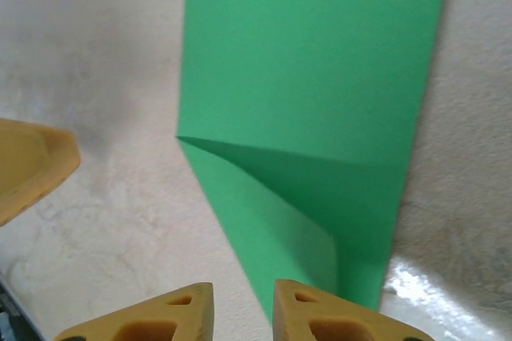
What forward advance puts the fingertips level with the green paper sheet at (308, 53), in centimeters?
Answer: Around 5.0 centimeters forward.
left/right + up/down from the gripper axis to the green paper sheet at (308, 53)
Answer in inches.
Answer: Go 0.8 inches to the right and 2.1 inches up.
